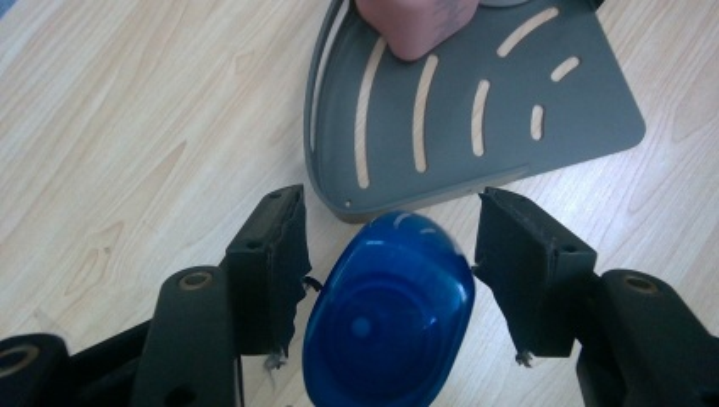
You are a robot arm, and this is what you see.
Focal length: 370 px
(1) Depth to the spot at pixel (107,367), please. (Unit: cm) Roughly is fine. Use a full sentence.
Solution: From where the picture was taken, the spot at pixel (107,367) is about 6 centimetres away.
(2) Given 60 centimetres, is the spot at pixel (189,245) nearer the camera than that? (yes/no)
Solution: yes
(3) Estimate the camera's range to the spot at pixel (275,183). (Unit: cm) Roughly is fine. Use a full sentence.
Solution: The camera is separated from the spot at pixel (275,183) by 26 centimetres.
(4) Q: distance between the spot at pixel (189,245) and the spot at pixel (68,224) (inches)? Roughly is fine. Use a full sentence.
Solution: In the real scene, the spot at pixel (189,245) and the spot at pixel (68,224) are separated by 4 inches, point to point.
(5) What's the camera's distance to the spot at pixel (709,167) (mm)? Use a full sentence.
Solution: Seen from the camera, the spot at pixel (709,167) lies at a depth of 240 millimetres.
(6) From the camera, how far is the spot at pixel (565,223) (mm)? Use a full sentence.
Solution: In this image, the depth of the spot at pixel (565,223) is roughly 240 millimetres.
